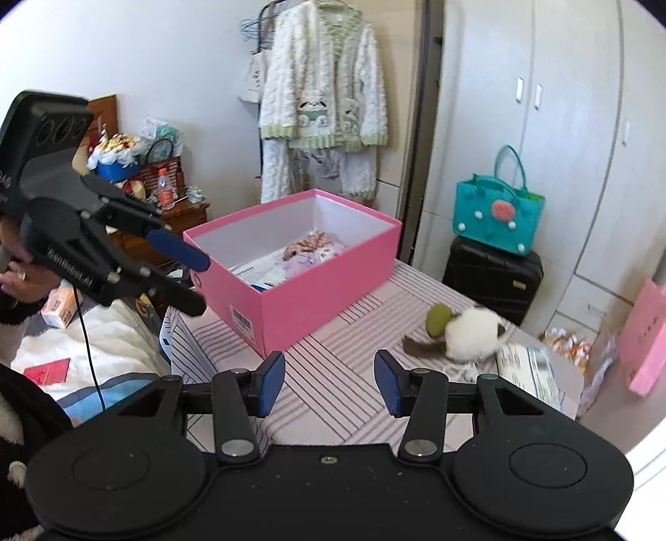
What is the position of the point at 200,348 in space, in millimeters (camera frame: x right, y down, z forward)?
(-176, 83, 398)

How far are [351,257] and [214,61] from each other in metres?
1.49

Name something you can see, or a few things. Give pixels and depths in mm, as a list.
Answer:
- bed (104, 346): 644 mm
- box (316, 296): 401 mm
- white plush (473, 333): 370 mm
- hanging fleece jacket (321, 83): 994 mm

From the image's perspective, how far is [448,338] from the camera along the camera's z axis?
1.297 ft

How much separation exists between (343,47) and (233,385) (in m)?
1.33

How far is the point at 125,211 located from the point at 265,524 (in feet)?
0.80

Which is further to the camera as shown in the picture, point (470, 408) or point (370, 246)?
point (370, 246)

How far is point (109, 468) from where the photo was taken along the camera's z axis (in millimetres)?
41

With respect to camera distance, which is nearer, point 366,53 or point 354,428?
point 354,428

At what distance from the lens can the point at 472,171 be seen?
3.468 feet

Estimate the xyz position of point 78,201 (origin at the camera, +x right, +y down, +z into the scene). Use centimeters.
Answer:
(-18.1, -6.3, 16.4)

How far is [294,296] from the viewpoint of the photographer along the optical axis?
14.39 inches

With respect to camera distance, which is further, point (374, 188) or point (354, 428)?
point (374, 188)

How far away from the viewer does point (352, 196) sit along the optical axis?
57.78 inches

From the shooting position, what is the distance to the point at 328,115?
1071mm

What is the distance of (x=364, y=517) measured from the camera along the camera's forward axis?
39 mm

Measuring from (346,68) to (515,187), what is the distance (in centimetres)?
81.2

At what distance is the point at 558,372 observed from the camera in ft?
1.24
